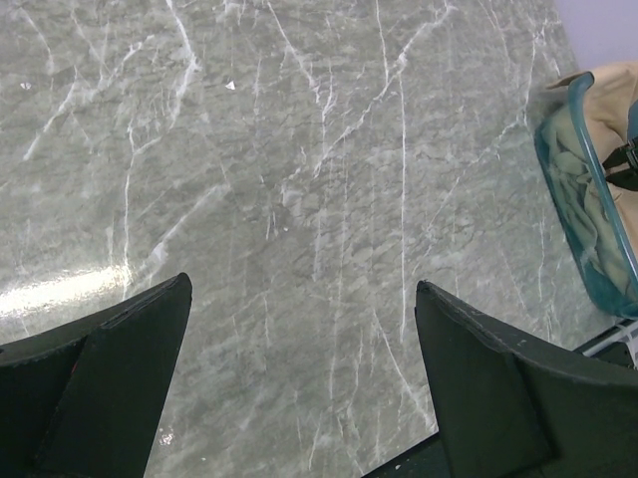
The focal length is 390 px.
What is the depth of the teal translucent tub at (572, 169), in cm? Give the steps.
Physical span ≈ 29.6 cm
Edges: (563, 107), (612, 314)
Apparent span = √((612 - 563)² + (314 - 107)²) = 213 px
Distance from the camera = focal length × physical span / apparent span = 390 × 29.6 / 213 = 54.2 cm
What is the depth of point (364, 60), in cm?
47.4
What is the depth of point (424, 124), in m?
0.492
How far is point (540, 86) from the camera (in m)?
0.600
